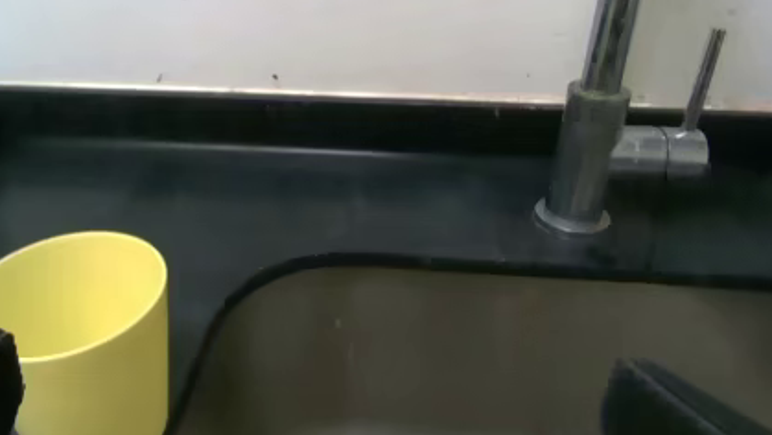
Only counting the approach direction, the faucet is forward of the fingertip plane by 281 mm.
